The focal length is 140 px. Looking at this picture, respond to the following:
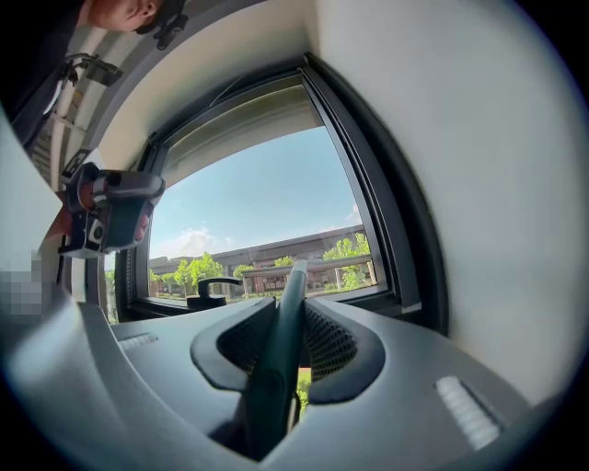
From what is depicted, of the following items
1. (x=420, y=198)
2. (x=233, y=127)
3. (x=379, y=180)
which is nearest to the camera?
(x=420, y=198)

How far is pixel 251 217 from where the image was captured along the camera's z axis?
0.426 meters

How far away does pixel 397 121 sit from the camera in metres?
0.141

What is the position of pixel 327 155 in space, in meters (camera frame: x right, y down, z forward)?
(0.104, -0.237, 0.391)

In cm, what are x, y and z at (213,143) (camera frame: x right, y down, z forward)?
(-35.9, -40.5, 52.1)

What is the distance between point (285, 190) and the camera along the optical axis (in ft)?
1.352

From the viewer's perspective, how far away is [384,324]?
56 millimetres

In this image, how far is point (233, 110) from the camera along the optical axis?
45.3 cm

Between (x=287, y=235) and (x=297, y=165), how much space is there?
0.223m

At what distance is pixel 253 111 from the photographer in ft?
1.573

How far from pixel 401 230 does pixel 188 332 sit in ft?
0.928

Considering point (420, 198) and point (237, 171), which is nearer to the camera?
point (420, 198)

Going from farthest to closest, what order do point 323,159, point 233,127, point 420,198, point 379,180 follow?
point 233,127
point 323,159
point 379,180
point 420,198

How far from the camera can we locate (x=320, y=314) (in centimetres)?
7.6

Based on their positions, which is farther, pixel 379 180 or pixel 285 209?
pixel 285 209

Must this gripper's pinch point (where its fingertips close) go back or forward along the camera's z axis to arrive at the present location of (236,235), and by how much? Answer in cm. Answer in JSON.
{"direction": "forward", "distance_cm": 31.9}

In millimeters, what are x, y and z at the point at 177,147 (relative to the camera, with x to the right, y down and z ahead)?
(-592, -437, 524)

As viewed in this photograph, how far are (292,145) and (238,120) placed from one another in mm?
321

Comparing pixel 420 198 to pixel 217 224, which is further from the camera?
pixel 217 224

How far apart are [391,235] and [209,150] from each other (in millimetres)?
733

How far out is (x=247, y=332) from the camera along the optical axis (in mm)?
66

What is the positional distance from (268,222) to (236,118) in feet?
1.676

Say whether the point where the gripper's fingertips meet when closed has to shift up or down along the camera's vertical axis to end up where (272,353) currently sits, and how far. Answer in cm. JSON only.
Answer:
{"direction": "down", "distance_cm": 2.0}

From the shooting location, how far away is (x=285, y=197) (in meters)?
0.408

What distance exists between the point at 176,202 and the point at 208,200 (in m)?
0.209

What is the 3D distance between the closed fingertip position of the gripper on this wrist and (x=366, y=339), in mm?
70

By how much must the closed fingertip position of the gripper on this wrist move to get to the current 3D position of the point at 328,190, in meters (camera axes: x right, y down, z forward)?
(0.105, -0.173, 0.272)
